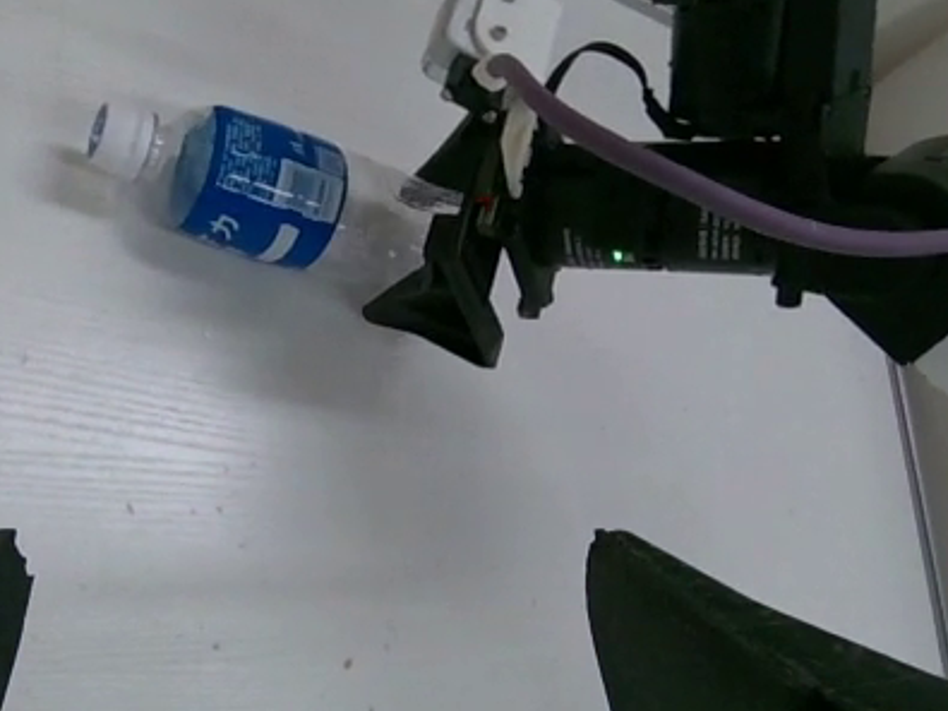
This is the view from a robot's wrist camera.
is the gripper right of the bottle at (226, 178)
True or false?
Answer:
True
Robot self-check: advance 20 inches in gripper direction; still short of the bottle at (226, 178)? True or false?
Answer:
False
